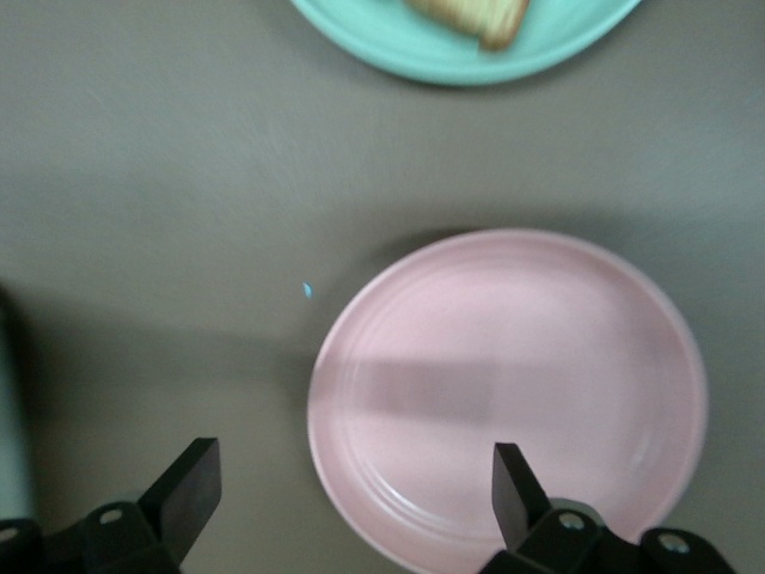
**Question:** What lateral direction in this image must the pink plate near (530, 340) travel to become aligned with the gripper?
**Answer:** left

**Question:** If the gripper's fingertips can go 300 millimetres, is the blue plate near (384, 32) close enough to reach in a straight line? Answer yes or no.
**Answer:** yes

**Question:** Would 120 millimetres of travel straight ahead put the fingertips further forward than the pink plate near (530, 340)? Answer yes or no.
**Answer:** yes

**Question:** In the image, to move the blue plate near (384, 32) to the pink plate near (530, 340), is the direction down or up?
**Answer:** down

